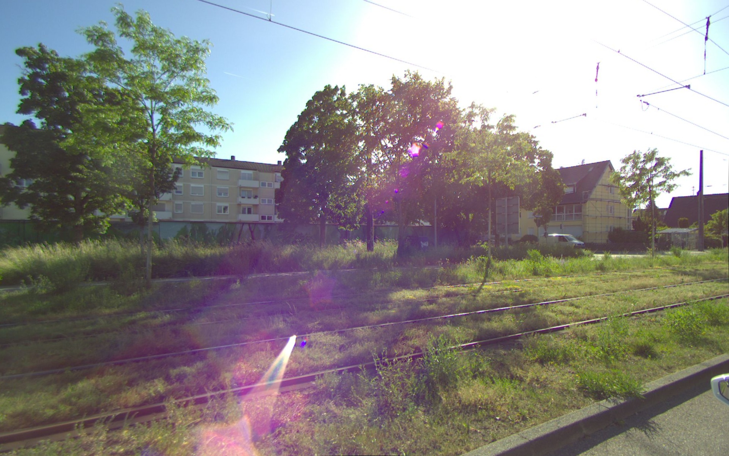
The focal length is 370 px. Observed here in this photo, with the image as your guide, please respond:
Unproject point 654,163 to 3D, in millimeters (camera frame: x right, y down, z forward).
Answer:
(15226, -3434, 19861)

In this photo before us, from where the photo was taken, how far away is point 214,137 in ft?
27.6

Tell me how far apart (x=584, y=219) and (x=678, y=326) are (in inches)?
2003

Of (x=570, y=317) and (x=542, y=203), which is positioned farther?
(x=542, y=203)

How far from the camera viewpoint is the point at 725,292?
31.0ft

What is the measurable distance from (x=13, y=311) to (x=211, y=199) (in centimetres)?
5964

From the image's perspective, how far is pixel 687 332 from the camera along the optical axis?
216 inches

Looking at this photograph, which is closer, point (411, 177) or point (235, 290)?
point (235, 290)

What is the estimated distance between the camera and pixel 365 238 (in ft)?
108

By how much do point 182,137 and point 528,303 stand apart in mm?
8389

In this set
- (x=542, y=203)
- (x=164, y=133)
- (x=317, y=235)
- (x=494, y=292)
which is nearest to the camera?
(x=164, y=133)

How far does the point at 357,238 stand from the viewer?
3270 centimetres

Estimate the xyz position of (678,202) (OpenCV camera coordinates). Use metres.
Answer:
(62.02, -5.33, 74.48)

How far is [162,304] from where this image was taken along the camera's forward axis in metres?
7.90

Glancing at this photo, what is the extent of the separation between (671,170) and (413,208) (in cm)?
1409

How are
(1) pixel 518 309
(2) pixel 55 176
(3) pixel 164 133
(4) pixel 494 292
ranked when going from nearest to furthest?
1. (1) pixel 518 309
2. (3) pixel 164 133
3. (4) pixel 494 292
4. (2) pixel 55 176

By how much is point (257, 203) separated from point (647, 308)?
63509 mm

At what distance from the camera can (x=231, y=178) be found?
64.7 meters

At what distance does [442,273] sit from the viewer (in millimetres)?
12675

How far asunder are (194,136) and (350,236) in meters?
24.2

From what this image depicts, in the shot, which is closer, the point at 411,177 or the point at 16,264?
the point at 16,264

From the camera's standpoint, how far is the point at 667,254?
21079 millimetres

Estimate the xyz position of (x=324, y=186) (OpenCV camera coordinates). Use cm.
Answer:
(-273, -270, 2387)
